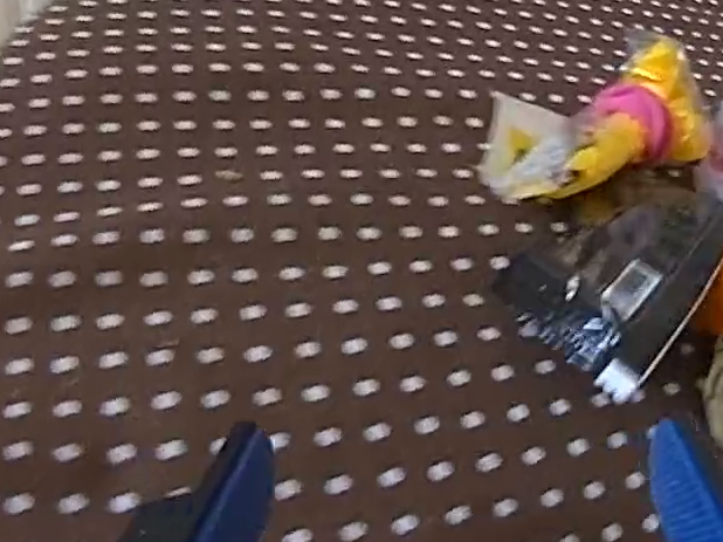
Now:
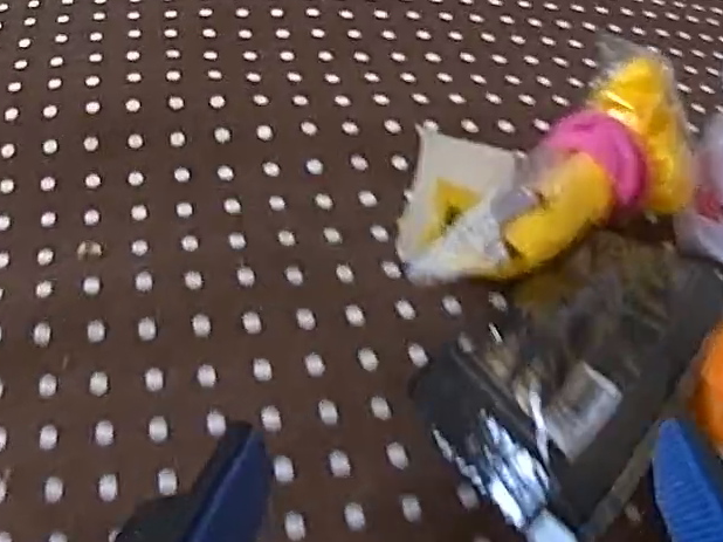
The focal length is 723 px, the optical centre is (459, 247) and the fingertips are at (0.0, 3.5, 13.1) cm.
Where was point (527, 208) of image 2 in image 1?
[581, 147]
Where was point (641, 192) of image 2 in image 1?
[667, 145]
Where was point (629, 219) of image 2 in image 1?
[657, 168]
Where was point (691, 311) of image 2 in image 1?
[714, 231]
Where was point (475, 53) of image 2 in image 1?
[526, 41]
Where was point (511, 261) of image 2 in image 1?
[574, 181]
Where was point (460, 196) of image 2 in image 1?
[526, 140]
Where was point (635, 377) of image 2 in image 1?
[673, 273]
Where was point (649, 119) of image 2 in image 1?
[672, 88]
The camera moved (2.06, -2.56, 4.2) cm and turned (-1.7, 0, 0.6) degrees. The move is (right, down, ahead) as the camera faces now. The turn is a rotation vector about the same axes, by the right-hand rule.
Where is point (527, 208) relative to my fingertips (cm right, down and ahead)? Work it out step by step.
In image 1: (581, 147)
Lens distortion: small
Without the rotation = (581, 147) rotated by (1.7, 0, -0.6) degrees = (580, 124)
Parallax in y = 124 - 208 = -84 px
Pixels from centre = 124 - 247 = -123 px
Depth = (focal length * move down - pixels from centre * move ahead) / parallax = (723 * (-2.56) - (-123) * 4.2) / (-84) = (-1850.88 - (-516.6)) / (-84) = -1334.28 / (-84) = 15.9 cm
Right of the camera = (x - centre x) * depth / focal length = (527 - 459) * 15.9 / 723 = 1.5 cm
Down from the camera = (y - centre y) * depth / focal length = (208 - 247) * 15.9 / 723 = -0.9 cm
Offset = (right, down, depth) - fingertips = (1.5, -0.9, 15.9) - (0.0, 3.5, 13.1) = (1.5, -4.4, 2.8) cm
Between the fingers? no
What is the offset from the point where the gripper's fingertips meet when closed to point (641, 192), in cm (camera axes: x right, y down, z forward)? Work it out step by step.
In image 1: (667, 145)
Lens distortion: small
Without the rotation = (667, 145) rotated by (1.7, 0, -0.6) degrees = (667, 121)
Parallax in y = 121 - 192 = -71 px
Pixels from centre = 121 - 247 = -126 px
Depth = (focal length * move down - pixels from centre * move ahead) / parallax = (723 * (-2.56) - (-126) * 4.2) / (-71) = (-1850.88 - (-529.2)) / (-71) = -1321.68 / (-71) = 18.6 cm
Right of the camera = (x - centre x) * depth / focal length = (641 - 459) * 18.6 / 723 = 4.7 cm
Down from the camera = (y - centre y) * depth / focal length = (192 - 247) * 18.6 / 723 = -1.4 cm
Offset = (right, down, depth) - fingertips = (4.7, -1.4, 18.6) - (0.0, 3.5, 13.1) = (4.7, -4.9, 5.5) cm
Between the fingers? no
